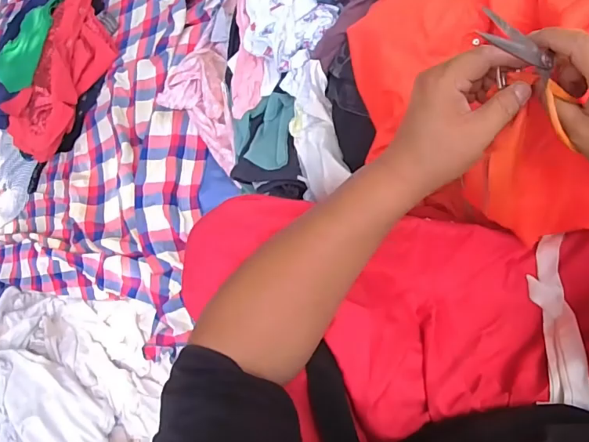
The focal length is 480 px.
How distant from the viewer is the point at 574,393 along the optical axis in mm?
381

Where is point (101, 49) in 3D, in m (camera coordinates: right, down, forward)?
(-0.559, -0.448, 1.189)

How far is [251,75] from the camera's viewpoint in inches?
36.05

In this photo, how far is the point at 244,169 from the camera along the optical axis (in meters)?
0.875

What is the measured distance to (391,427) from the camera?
0.427 meters

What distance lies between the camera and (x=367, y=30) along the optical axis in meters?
0.607

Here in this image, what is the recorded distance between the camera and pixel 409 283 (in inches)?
20.73

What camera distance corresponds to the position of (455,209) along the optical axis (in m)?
0.623

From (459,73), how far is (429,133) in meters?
0.052

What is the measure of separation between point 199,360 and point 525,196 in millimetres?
344

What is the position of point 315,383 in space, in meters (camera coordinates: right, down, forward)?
(0.014, 0.149, 0.431)

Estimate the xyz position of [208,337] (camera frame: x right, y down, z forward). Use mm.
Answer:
(-75, 93, 392)

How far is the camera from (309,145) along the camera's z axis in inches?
31.92

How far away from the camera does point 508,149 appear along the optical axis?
1.271 feet
